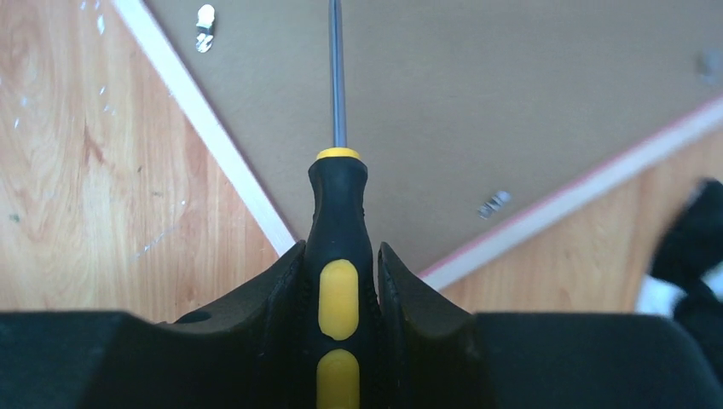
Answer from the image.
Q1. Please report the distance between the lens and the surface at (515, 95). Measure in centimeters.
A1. Its depth is about 24.0 centimeters.

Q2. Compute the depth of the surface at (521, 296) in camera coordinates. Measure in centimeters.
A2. Its depth is about 27.4 centimeters.

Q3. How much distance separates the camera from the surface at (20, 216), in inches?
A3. The surface at (20, 216) sits about 9.0 inches away.

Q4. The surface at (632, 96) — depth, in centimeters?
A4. About 25.4 centimeters.

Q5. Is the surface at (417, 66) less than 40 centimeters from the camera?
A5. yes

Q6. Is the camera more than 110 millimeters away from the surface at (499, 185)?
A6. yes

